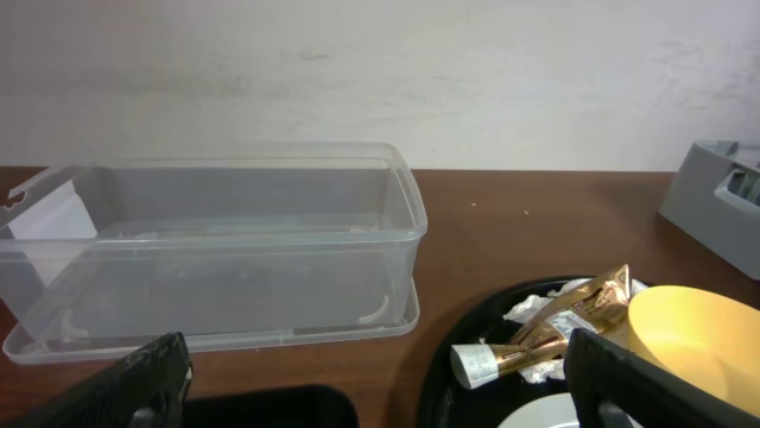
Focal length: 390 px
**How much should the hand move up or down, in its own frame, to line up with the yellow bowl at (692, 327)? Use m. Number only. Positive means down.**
0.149

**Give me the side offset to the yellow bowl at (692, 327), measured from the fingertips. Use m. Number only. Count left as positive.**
-0.258

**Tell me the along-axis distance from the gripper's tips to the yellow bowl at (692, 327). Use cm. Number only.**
17.1

